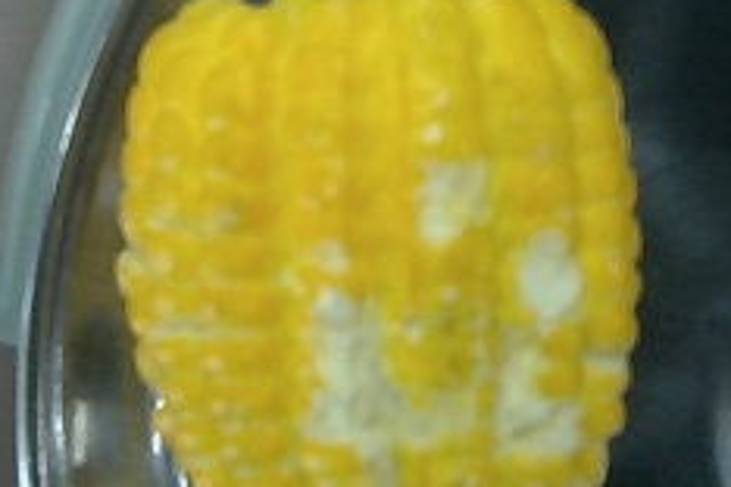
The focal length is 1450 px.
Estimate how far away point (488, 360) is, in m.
0.13
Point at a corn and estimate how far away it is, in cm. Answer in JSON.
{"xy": [376, 266], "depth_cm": 12.5}
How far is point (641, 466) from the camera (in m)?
0.30
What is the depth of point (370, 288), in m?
0.12
